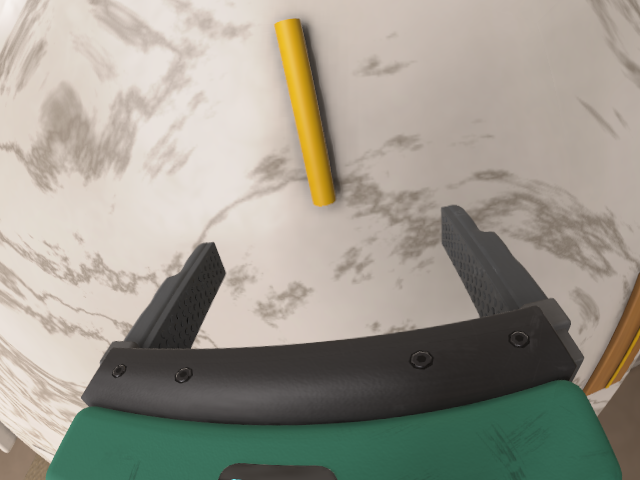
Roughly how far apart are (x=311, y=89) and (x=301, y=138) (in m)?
0.031

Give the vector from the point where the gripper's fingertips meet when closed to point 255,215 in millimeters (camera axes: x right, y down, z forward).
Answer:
(-50, -19, 79)

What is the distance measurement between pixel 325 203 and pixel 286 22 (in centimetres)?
11.7

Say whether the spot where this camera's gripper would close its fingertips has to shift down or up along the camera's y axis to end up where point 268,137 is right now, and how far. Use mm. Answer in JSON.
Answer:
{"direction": "up", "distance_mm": 69}

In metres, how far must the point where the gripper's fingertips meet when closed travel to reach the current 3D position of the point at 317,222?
0.081

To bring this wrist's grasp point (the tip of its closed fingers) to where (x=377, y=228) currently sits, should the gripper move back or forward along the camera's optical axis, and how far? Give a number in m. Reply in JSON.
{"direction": "forward", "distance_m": 0.080}

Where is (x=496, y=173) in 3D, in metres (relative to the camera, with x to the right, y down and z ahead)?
(0.129, -0.049, 0.207)

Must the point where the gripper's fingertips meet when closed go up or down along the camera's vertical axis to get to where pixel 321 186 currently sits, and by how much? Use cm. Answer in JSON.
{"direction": "up", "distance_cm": 3.5}

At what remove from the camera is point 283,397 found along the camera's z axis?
0.178 ft

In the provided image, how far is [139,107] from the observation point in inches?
7.57

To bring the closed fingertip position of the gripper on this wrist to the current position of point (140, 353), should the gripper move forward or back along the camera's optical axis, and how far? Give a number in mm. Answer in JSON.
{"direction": "back", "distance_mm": 82}

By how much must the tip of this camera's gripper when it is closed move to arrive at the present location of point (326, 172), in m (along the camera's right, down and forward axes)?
(0.001, -0.044, 0.047)

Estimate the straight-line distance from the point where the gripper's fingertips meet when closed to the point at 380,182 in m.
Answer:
0.084

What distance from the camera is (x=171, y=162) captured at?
21.3cm

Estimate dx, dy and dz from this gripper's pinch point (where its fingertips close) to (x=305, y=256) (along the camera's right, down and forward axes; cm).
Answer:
(-1.4, 1.2, 9.4)

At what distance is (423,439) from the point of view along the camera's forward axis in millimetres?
41

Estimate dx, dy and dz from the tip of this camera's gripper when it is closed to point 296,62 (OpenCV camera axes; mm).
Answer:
(-17, -104, 13)

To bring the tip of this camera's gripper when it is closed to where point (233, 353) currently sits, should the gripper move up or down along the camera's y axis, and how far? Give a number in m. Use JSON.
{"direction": "down", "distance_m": 0.024}

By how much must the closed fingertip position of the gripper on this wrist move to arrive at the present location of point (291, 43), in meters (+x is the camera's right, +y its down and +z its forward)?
(-0.020, -0.114, 0.007)

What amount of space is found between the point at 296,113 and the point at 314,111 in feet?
0.036
